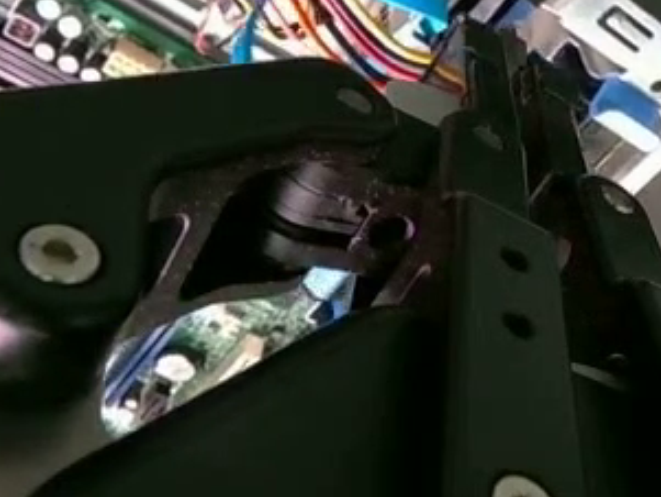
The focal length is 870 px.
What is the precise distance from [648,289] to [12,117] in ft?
0.229

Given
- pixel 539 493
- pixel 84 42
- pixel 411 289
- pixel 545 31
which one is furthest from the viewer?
pixel 84 42

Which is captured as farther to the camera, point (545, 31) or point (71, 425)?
point (545, 31)

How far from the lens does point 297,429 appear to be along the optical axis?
0.241 ft

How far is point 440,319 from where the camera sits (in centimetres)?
8.7

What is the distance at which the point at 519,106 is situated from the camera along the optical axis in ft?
0.488

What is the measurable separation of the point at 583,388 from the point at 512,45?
8.9 cm

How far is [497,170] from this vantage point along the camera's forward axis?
11.6 cm

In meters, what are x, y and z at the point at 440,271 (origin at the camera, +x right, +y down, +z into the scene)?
(0.012, 0.002, 0.092)

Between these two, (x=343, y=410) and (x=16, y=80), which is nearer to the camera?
(x=343, y=410)

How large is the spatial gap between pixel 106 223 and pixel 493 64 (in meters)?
0.088

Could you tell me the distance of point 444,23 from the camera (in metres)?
0.243

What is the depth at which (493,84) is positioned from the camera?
14.0 cm

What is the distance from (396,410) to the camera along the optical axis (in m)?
0.079

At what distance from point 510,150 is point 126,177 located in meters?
0.059

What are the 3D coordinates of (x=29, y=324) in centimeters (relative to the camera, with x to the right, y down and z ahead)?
(-2.2, 0.5, 6.9)

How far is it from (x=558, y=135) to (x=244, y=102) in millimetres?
60

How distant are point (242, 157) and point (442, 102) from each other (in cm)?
5.1

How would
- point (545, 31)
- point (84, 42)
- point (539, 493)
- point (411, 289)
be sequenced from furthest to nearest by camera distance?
point (84, 42) > point (545, 31) > point (411, 289) > point (539, 493)

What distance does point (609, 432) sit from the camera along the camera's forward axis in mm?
86

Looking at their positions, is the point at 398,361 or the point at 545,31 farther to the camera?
the point at 545,31

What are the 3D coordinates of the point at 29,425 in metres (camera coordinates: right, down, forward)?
(-0.023, 0.014, 0.075)

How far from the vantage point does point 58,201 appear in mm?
78
